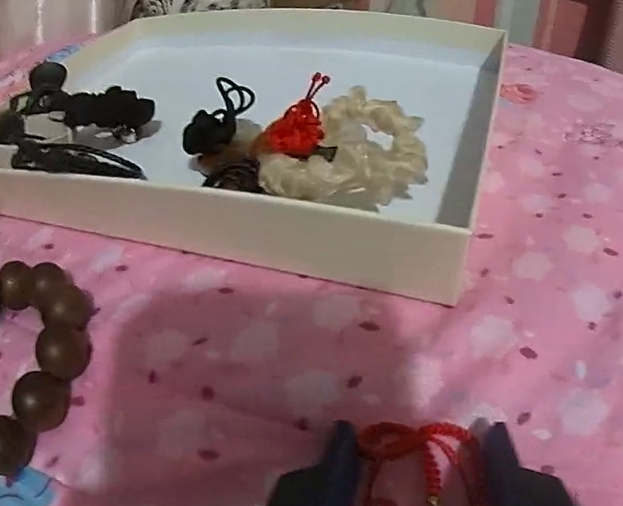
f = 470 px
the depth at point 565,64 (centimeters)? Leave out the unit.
31.8
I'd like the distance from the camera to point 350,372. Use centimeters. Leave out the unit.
13.5
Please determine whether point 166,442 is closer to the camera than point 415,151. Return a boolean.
True
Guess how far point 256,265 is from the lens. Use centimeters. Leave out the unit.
17.1
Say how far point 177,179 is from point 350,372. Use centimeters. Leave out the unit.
13.9
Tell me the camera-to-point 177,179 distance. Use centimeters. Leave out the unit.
22.4
